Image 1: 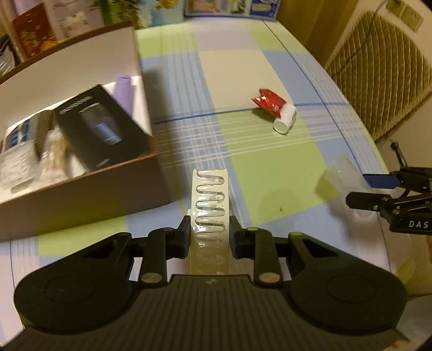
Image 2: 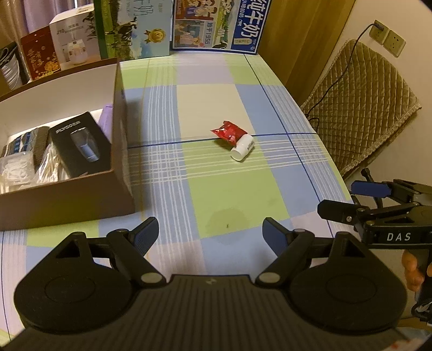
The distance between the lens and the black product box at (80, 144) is twenty-five centimetres.
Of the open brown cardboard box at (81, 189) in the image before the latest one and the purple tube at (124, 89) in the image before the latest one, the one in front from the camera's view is the open brown cardboard box.
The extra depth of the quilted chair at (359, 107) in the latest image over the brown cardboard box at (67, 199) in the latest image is forty-three centimetres.
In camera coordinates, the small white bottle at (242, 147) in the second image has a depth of thirty-four centimetres.
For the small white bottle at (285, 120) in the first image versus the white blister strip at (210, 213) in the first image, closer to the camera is the white blister strip.
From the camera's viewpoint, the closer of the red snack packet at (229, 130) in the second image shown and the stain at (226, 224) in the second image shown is the stain.
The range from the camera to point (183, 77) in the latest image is forty-five centimetres.
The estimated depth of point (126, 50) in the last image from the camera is forty-five centimetres.
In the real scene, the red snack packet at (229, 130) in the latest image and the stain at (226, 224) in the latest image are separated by fifteen centimetres, point to point.
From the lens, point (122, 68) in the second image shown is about forty-five centimetres away.
